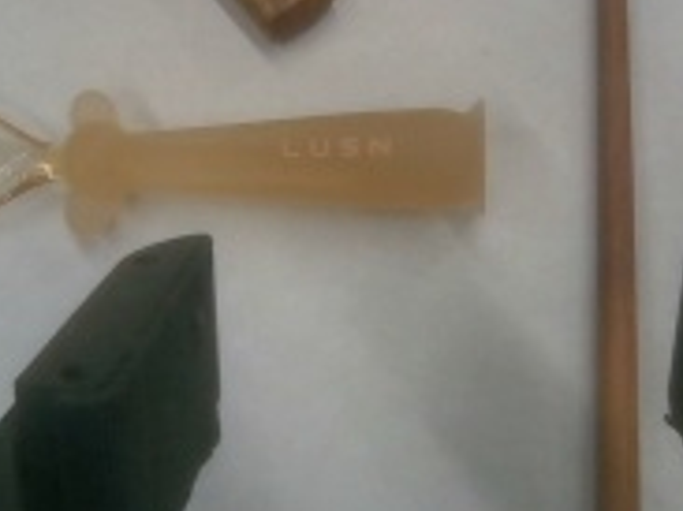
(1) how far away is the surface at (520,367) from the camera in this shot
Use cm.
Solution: approximately 14.7 centimetres
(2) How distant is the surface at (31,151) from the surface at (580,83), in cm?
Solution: approximately 10.9 centimetres
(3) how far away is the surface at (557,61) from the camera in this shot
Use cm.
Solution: approximately 15.8 centimetres
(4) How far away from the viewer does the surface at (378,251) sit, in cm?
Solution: approximately 15.4 centimetres
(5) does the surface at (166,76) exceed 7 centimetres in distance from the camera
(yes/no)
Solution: yes
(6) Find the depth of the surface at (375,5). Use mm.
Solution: approximately 164 millimetres
